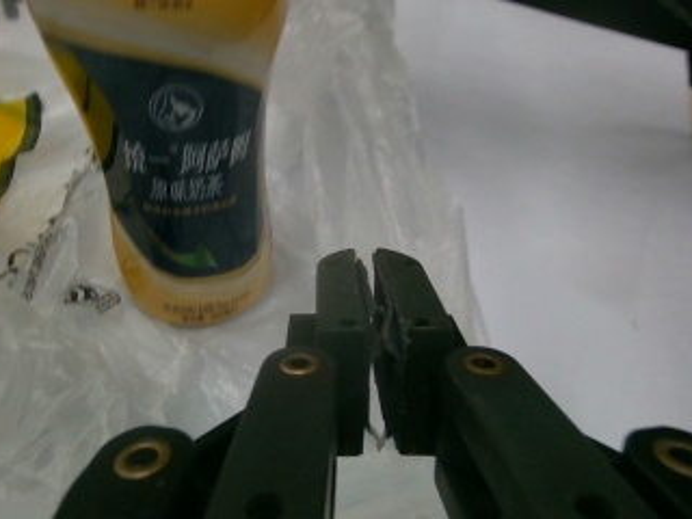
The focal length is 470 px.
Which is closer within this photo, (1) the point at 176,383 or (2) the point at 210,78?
(2) the point at 210,78

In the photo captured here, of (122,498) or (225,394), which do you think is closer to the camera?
(122,498)

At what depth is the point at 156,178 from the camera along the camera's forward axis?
125mm

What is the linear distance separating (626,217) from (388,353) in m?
0.232

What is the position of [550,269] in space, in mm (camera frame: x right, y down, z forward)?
(97, 5, 230)

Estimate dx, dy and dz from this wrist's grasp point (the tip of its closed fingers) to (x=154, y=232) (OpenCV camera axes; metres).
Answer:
(-0.062, -0.016, 0.027)

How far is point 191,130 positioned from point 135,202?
0.108 feet

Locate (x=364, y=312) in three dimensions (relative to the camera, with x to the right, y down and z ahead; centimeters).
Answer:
(0.3, 1.0, 8.8)

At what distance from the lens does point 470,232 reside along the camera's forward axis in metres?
0.237

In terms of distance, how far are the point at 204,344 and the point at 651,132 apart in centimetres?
32.0

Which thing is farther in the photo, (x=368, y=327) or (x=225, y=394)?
(x=225, y=394)

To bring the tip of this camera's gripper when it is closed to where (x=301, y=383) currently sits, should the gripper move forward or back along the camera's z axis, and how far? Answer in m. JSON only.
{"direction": "back", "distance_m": 0.047}

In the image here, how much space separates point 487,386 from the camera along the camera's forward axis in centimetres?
6.9

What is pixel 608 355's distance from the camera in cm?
20.4

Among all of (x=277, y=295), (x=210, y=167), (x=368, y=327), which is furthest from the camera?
(x=277, y=295)

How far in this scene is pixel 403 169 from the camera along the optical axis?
25.2cm

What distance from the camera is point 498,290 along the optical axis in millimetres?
216

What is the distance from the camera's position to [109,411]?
0.152 m

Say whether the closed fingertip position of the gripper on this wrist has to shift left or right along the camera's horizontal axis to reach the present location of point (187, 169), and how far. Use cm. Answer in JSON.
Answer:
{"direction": "left", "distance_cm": 4.6}

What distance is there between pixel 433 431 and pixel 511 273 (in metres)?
0.158

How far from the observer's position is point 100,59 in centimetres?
9.9

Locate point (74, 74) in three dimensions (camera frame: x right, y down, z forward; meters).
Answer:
(-0.063, -0.043, 0.105)

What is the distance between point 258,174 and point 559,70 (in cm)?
30.9

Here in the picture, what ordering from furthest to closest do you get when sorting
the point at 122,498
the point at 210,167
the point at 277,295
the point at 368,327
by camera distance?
1. the point at 277,295
2. the point at 210,167
3. the point at 368,327
4. the point at 122,498

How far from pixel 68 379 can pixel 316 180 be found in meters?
0.139

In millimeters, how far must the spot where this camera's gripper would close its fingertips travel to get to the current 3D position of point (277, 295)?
84

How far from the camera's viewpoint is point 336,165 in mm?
242
